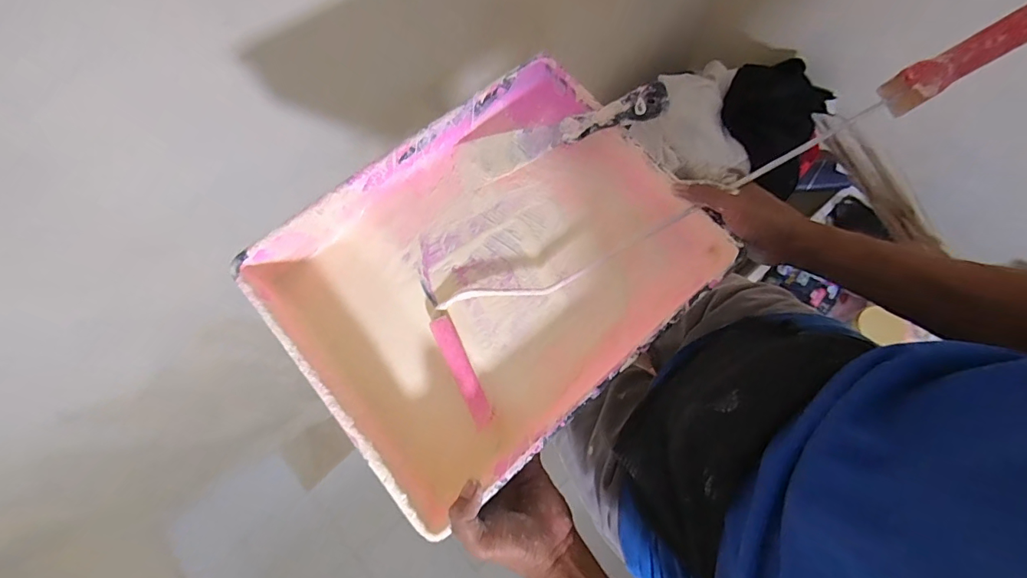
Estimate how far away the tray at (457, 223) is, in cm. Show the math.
Edges: (292, 359), (657, 97)
Real size ≈ 42.2 cm
Size in the image = sqrt((657 - 292)^2 + (359 - 97)^2) = 449 px
Focal length ≈ 450 px
Distance = focal length * real size / size in the image = 450 * 42.2 / 449 = 42.3 cm
